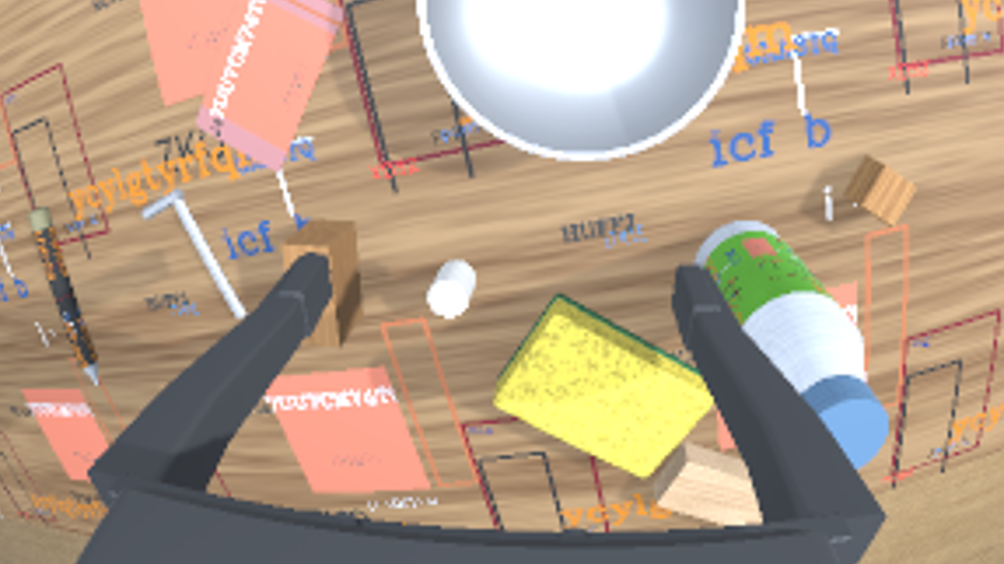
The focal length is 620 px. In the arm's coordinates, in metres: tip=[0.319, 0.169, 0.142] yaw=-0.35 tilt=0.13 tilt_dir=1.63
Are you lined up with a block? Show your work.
Block: at (344, 271)
Going straight down, the gripper lands at: (526, 187)
Gap right in the picture ≈ -0.082 m
Gap up in the picture ≈ -0.038 m
Picture right, in the arm's axes = (cos(yaw), sin(yaw)) = (cos(-0.35), sin(-0.35)) = (0.939, -0.343)
Picture up, in the arm's axes = (-sin(yaw), cos(yaw)) = (0.343, 0.939)
Move = gap right × picture right + gap up × picture up = -0.082 × (0.939, -0.343) + (-0.038) × (0.343, 0.939) = (-0.090, -0.008) m
Goal = tip + move = (0.319, 0.169) + (-0.090, -0.008) = (0.229, 0.161) m
Length of the move = √((-0.090)² + (-0.008)²) = 0.090 m
Lined up (within 0.02 m)? 0.090 ≥ 0.02, so no
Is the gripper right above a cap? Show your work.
Cap: at (453, 289)
Going straight down, the gripper lands at: (526, 187)
Gap right in the picture ≈ -0.030 m
Gap up in the picture ≈ -0.042 m
Picture right, in the arm's axes = (cos(yaw), sin(yaw)) = (cos(-0.35), sin(-0.35)) = (0.939, -0.343)
Picture up, in the arm's axes = (-sin(yaw), cos(yaw)) = (0.343, 0.939)
Move = gap right × picture right + gap up × picture up = -0.030 × (0.939, -0.343) + (-0.042) × (0.343, 0.939) = (-0.043, -0.029) m
Goal = tip + move = (0.319, 0.169) + (-0.043, -0.029) = (0.276, 0.140) m
Length of the move = √((-0.043)² + (-0.029)²) = 0.052 m
Lined up (within 0.02 m)? 0.052 ≥ 0.02, so no
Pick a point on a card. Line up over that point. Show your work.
Card: at (267, 68)
Going straight down, the gripper lands at: (526, 187)
Gap right in the picture ≈ -0.124 m
Gap up in the picture ≈ 0.054 m
Picture right, in the arm's axes = (cos(yaw), sin(yaw)) = (cos(-0.35), sin(-0.35)) = (0.939, -0.343)
Picture up, in the arm's axes = (-sin(yaw), cos(yaw)) = (0.343, 0.939)
Move = gap right × picture right + gap up × picture up = -0.124 × (0.939, -0.343) + 0.054 × (0.343, 0.939) = (-0.098, 0.093) m
Goal = tip + move = (0.319, 0.169) + (-0.098, 0.093) = (0.221, 0.262) m
Length of the move = √((-0.098)² + 0.093²) = 0.135 m
Lined up before the move (within 0.02 m)? 0.135 ≥ 0.02, so no
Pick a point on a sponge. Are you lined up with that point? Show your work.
Sponge: at (603, 387)
Going straight down, the gripper lands at: (526, 187)
Gap right in the picture ≈ 0.040 m
Gap up in the picture ≈ -0.087 m
Picture right, in the arm's axes = (cos(yaw), sin(yaw)) = (cos(-0.35), sin(-0.35)) = (0.939, -0.343)
Picture up, in the arm's axes = (-sin(yaw), cos(yaw)) = (0.343, 0.939)
Move = gap right × picture right + gap up × picture up = 0.040 × (0.939, -0.343) + (-0.087) × (0.343, 0.939) = (0.008, -0.095) m
Goal = tip + move = (0.319, 0.169) + (0.008, -0.095) = (0.327, 0.074) m
Length of the move = √(0.008² + (-0.095)²) = 0.095 m
Lined up (within 0.02 m)? 0.095 ≥ 0.02, so no
